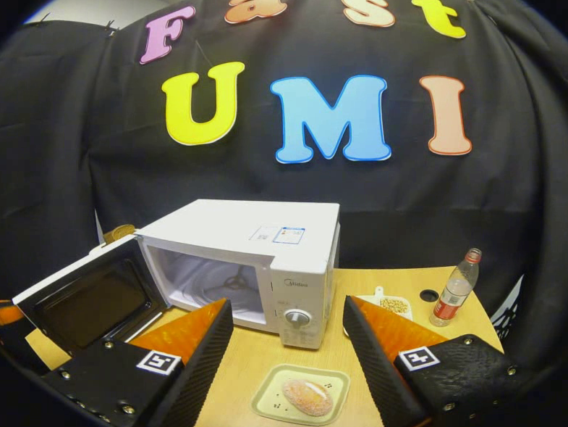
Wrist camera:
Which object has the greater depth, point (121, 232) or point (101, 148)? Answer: Point (101, 148) is more distant.
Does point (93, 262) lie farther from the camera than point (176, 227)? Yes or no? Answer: No
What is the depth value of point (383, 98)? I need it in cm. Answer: Maybe 51.2 centimeters.
